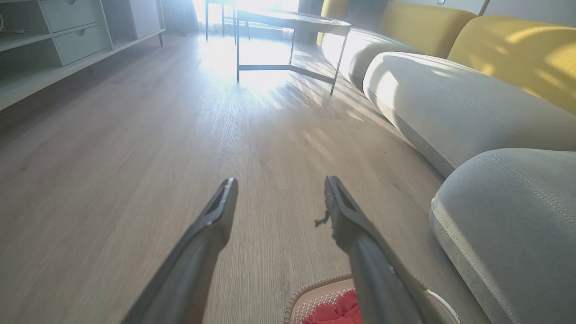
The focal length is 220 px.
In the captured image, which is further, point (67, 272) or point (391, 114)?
point (391, 114)

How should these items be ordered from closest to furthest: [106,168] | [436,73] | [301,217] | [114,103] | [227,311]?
[227,311] < [301,217] < [106,168] < [436,73] < [114,103]

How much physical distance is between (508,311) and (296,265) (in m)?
0.47

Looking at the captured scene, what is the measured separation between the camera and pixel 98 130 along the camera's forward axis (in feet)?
3.11

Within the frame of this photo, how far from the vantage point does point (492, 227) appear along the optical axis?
476mm

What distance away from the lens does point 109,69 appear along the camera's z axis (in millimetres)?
1517

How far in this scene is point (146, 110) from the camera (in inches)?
44.24

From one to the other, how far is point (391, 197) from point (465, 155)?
0.32m

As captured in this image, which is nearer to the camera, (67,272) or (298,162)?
(67,272)

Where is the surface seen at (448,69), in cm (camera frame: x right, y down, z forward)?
(79.0, -41.3, 105.1)

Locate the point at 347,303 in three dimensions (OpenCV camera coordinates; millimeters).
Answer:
(122, 300, 434)

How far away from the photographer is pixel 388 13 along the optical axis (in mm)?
2237

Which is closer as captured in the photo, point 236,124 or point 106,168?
point 106,168

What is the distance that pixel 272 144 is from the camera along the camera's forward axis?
1.01 m

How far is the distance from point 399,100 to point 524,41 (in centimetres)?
66.5

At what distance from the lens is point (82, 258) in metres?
0.53

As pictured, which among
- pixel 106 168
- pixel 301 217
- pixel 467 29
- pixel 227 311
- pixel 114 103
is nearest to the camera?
pixel 227 311

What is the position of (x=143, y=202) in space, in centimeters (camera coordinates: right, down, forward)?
(-45.1, 15.2, 68.8)

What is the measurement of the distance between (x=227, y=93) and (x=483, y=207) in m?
1.33

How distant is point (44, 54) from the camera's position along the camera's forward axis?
95.2 centimetres

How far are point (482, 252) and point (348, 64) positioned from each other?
63.03 inches

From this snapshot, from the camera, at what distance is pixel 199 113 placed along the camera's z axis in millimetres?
1163

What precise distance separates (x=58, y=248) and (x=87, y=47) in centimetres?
112.7
